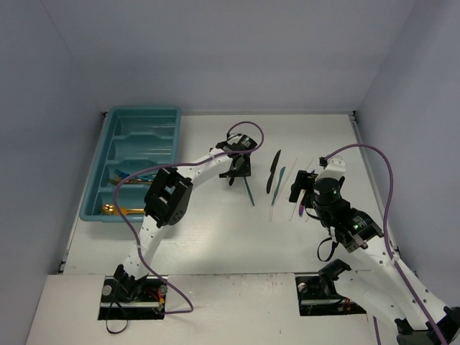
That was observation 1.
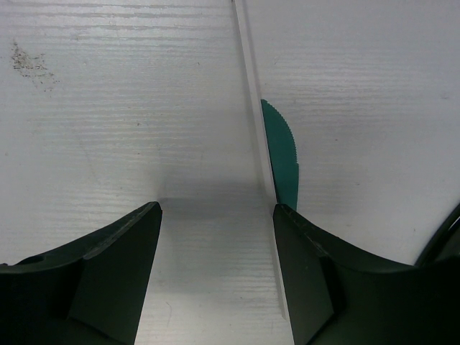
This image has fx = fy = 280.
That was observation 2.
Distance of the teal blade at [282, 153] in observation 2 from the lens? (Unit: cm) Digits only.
14.4
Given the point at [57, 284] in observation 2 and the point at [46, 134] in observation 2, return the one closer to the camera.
point at [57, 284] in observation 2
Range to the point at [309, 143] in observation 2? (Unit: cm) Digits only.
14.3
